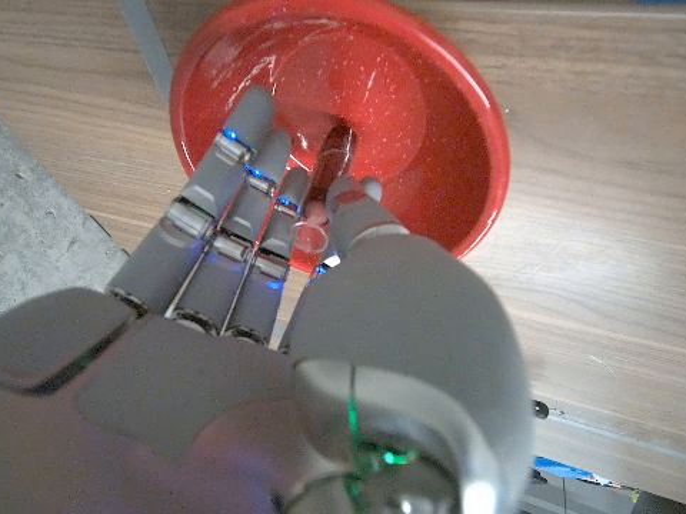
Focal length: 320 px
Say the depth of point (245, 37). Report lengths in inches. It's roughly 5.5 inches from the lens.
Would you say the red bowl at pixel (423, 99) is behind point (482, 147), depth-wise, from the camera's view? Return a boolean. True
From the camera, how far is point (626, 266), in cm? I'd estimate 23.3 centimetres.
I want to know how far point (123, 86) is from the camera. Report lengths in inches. Approximately 8.0 inches.
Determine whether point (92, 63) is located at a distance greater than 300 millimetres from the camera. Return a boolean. False
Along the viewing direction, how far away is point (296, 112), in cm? Roughly 19.0 centimetres.
